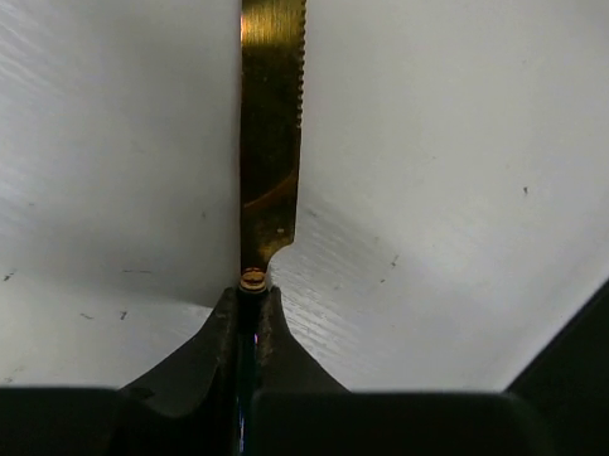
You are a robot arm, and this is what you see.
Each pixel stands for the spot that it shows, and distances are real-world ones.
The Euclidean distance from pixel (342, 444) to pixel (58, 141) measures 10.8 cm.
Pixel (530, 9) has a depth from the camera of 13.7 cm.
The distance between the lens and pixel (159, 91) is 11.6 cm.
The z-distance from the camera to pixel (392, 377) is 18.5 cm.
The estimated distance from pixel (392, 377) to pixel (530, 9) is 12.7 cm.
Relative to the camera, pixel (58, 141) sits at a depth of 11.4 cm.
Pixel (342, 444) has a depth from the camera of 3.2 cm.
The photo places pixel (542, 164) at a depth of 16.2 cm.
